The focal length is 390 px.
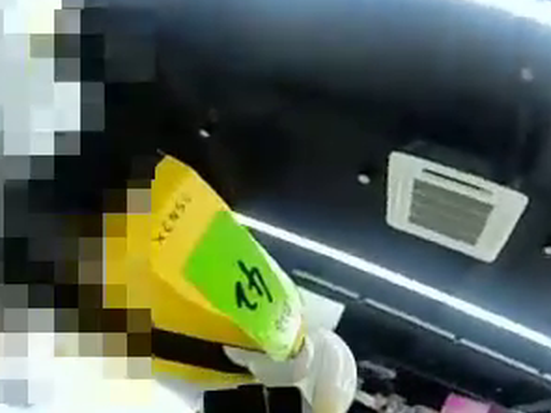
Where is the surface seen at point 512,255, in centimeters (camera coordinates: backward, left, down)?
(-277.4, -193.1, 34.2)

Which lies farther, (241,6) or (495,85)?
(241,6)

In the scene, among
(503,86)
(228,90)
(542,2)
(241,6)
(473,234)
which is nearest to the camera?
(542,2)

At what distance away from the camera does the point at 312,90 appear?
2561 mm

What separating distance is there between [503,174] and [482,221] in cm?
38.3

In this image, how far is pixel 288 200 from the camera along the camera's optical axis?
3.952m

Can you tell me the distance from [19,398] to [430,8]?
2062mm

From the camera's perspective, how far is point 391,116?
94.38 inches

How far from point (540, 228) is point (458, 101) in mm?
1189

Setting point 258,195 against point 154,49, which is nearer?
point 154,49

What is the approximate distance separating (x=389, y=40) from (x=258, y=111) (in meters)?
1.313

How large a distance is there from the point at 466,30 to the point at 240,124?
6.684ft

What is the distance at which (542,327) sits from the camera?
333.1 cm

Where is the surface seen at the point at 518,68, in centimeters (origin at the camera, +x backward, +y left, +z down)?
(-162.6, -121.3, -72.6)

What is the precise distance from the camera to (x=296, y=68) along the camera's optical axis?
246.2cm

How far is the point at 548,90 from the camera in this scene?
1.605m

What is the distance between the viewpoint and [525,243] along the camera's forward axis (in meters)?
2.585

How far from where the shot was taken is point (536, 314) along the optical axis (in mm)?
3220

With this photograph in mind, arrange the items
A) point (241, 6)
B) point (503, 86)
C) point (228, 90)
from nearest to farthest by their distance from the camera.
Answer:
point (503, 86), point (241, 6), point (228, 90)

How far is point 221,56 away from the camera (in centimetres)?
268.4

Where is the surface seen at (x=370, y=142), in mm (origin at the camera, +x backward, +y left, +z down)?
(-2694, -666, -453)

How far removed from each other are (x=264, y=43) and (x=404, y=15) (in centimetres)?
96.2

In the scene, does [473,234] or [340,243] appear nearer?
[473,234]
